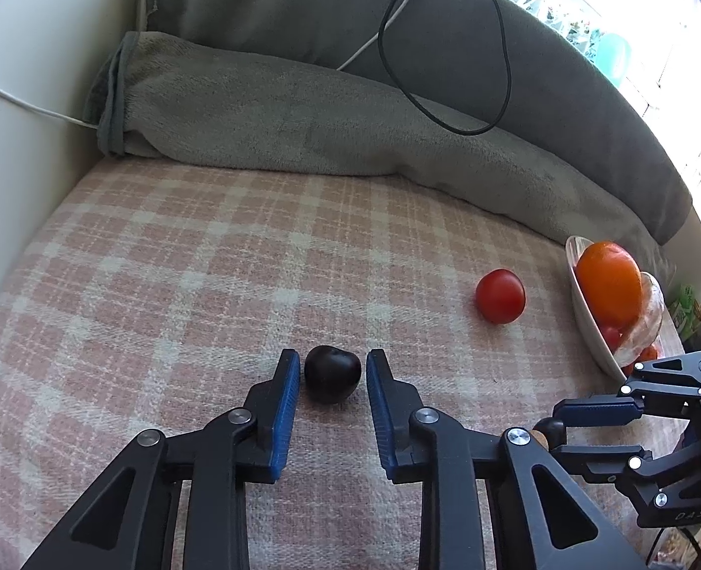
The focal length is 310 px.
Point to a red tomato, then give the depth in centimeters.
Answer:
(501,295), 16.5 centimeters

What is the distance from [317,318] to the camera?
0.480 ft

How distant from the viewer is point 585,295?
20.2 centimetres

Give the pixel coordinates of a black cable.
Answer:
(504, 73)

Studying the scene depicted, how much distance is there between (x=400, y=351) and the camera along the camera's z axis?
14.9 centimetres

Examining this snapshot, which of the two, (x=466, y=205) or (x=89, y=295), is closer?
(x=89, y=295)

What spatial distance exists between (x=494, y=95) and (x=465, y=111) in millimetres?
35

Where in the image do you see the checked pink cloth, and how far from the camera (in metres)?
[190,296], 0.132 metres

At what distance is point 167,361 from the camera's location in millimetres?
110

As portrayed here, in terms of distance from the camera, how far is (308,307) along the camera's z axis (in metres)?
0.15

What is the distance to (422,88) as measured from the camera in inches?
8.76

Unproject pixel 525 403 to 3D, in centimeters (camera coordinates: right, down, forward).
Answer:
(10.4, 7.0, 14.9)

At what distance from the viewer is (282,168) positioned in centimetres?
20.8

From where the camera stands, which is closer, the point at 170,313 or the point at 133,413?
the point at 133,413

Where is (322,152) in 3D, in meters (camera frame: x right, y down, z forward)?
(-0.020, -0.097, 0.210)

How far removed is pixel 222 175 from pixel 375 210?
0.368 ft

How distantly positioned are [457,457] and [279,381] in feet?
0.20

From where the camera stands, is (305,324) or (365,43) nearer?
(305,324)

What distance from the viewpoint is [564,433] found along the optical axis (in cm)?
11.9

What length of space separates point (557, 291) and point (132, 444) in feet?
0.98
